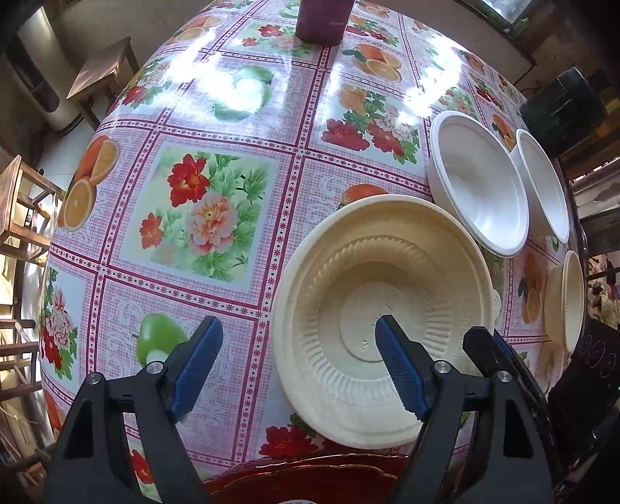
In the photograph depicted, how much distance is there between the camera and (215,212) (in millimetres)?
152

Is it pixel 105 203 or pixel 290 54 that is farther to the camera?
pixel 290 54

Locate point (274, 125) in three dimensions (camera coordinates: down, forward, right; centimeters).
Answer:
(-10.3, 17.1, -1.8)

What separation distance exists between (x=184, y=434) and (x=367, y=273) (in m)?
0.174

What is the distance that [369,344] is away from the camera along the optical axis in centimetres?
14.9

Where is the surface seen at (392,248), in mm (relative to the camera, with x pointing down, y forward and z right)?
(-4, 153, 64)

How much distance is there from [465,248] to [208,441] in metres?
0.217

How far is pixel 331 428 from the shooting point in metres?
0.094

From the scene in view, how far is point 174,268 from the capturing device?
14.1 cm

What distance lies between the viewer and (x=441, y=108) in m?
0.209

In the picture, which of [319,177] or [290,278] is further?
[319,177]

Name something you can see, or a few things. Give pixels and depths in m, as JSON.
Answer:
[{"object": "cream bowl", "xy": [341, 271], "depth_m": 0.156}, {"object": "desk", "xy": [217, 128], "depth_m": 0.164}]

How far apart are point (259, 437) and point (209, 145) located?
8.45 inches

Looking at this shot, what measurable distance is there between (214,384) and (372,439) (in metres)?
0.101

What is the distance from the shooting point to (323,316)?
148mm

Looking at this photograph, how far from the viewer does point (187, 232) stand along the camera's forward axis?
0.147 metres

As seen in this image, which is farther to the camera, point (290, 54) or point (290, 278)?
point (290, 54)

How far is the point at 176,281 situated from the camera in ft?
0.459
